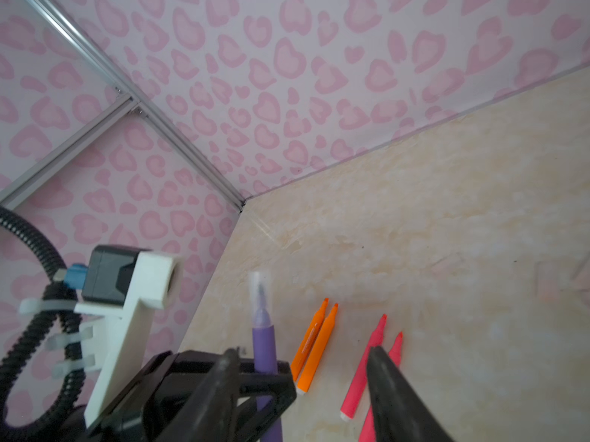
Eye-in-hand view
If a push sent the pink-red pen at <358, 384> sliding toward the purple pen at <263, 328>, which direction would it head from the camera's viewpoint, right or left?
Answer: Left.
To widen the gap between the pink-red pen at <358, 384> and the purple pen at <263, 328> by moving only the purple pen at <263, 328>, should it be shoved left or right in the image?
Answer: Left.
